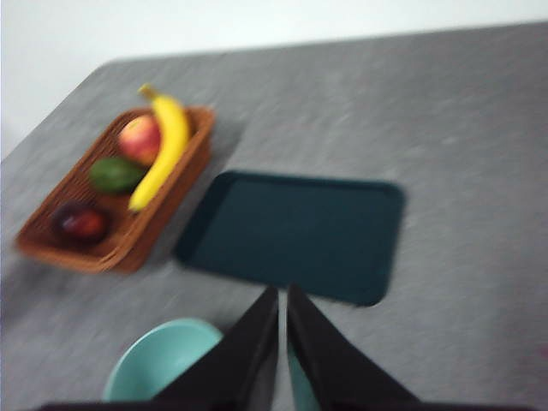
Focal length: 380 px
Side offset from my fingertips to the teal bowl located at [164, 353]? A rough figure will do. Tell me briefly.
Approximately 0.12 m to the left.
In the approach direction, what's the distance between the fingertips and the teal bowl? A rough figure will do. Tell me briefly.
0.20 m more.
Which way to the tray located at [124, 250] from the tool tip, left or right? Tell me briefly.
Left.
How far ahead, along the approach direction, is the tray located at [124, 250] from the gripper fingers? A rough figure will do. Tell me briefly.
Estimated 0.29 m.
